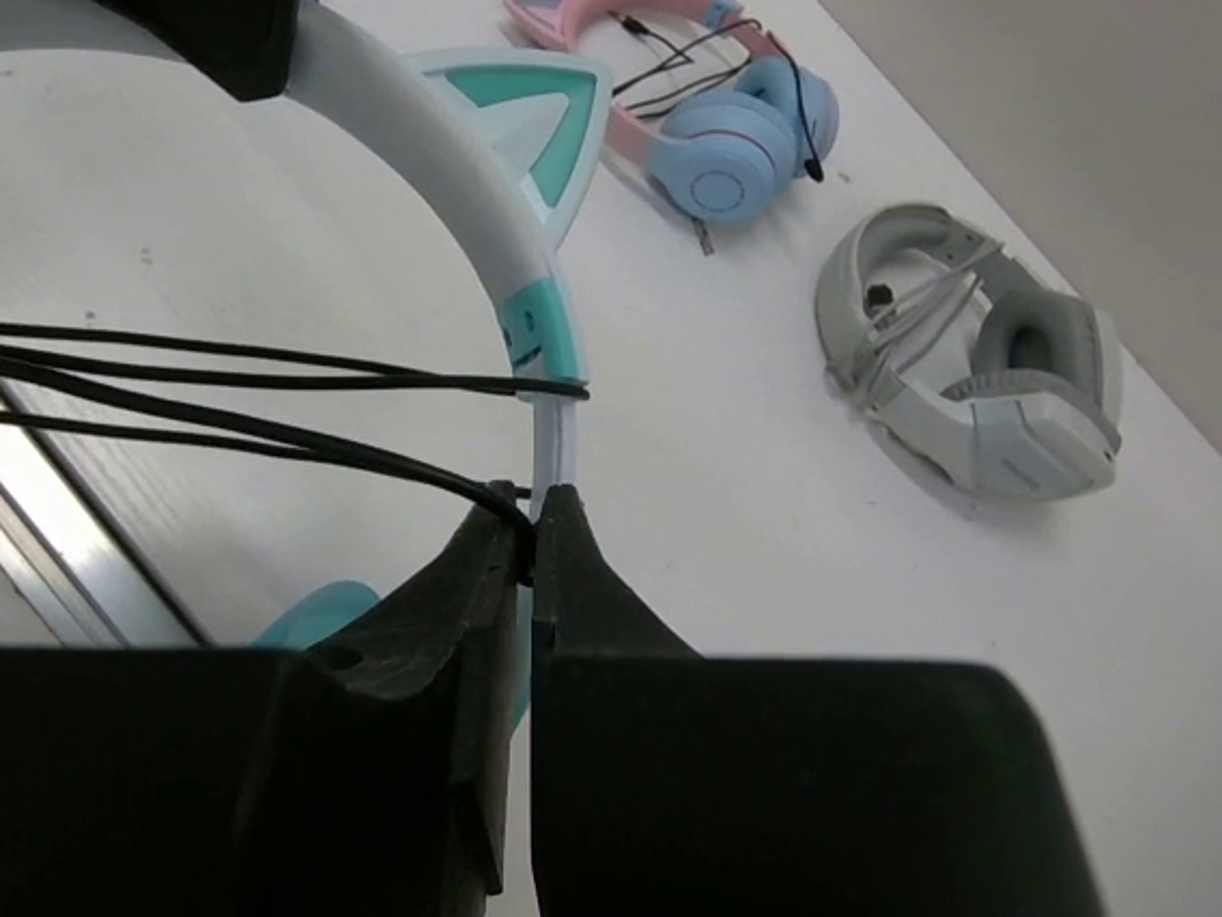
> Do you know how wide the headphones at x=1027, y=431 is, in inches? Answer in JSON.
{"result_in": 8.4}
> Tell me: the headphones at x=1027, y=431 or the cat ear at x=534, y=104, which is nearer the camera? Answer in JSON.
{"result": "cat ear"}
